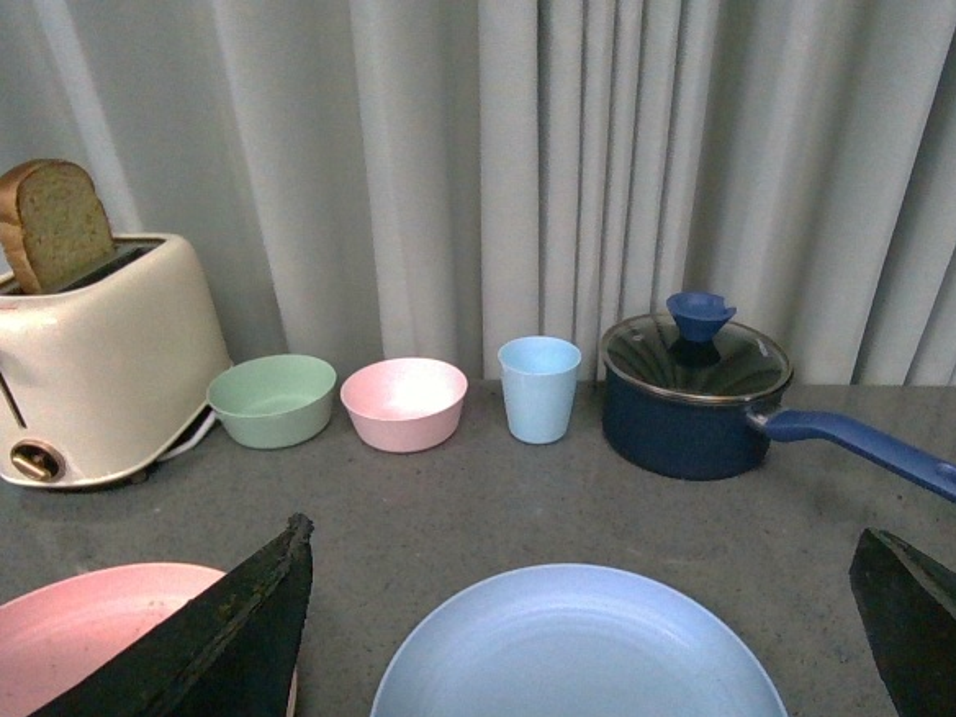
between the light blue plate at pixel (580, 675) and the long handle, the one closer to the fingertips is the light blue plate.
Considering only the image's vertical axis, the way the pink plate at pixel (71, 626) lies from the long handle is down.
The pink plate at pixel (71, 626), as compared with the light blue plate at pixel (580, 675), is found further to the left in the image.
